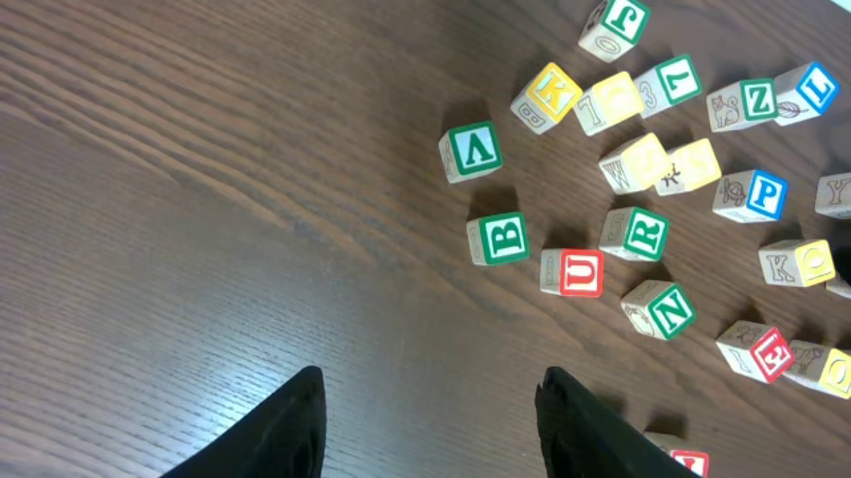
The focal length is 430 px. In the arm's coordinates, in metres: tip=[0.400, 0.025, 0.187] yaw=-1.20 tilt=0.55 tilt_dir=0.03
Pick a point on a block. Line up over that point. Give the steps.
Block: at (751, 190)
Spot straight below the gripper: (369, 306)
Error right in the image ≈ 0.266 m
Error up in the image ≈ 0.083 m
Image right, in the arm's axes = (cos(yaw), sin(yaw)) = (cos(-1.20), sin(-1.20)) = (0.362, -0.932)
Image up, in the arm's axes = (-sin(yaw), cos(yaw)) = (0.932, 0.362)
Move = error right × image right + error up × image up = 0.266 × (0.362, -0.932) + 0.083 × (0.932, 0.362) = (0.174, -0.218) m
Target = tip + move = (0.400, 0.025) + (0.174, -0.218) = (0.574, -0.193) m
Distance to move = √(0.174² + (-0.218)²) = 0.279 m
Lined up to begin with (within 0.02 m)? 0.279 ≥ 0.02, so no
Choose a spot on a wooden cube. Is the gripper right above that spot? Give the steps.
Wooden cube: at (751, 344)
Spot straight below the gripper: (369, 306)
Error right in the image ≈ 0.267 m
Error up in the image ≈ -0.027 m
Image right, in the arm's axes = (cos(yaw), sin(yaw)) = (cos(-1.20), sin(-1.20)) = (0.362, -0.932)
Image up, in the arm's axes = (-sin(yaw), cos(yaw)) = (0.932, 0.362)
Move = error right × image right + error up × image up = 0.267 × (0.362, -0.932) + (-0.027) × (0.932, 0.362) = (0.071, -0.259) m
Target = tip + move = (0.400, 0.025) + (0.071, -0.259) = (0.471, -0.234) m
Distance to move = √(0.071² + (-0.259)²) = 0.269 m
Lined up (within 0.02 m)? 0.269 ≥ 0.02, so no
